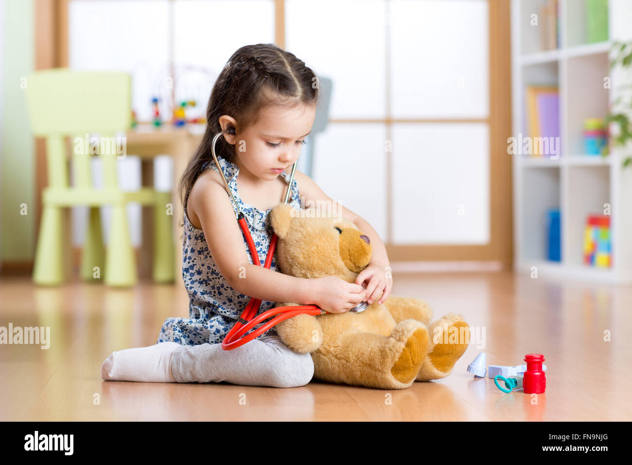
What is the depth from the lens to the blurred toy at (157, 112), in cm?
296.5
